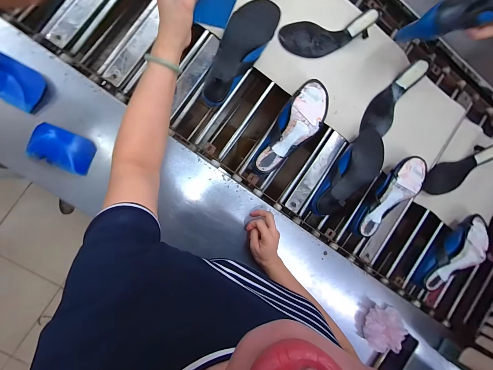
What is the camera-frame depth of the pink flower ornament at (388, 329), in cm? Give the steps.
Edge pixels: (385, 306), (385, 353)
Actual size parallel to the image plane ~ 12.4 cm
Apparent size = 353 - 306 = 47 px
Focal length ~ 230 px
Depth = focal length * actual size / apparent size = 230 * 12.4 / 47 = 60.7 cm
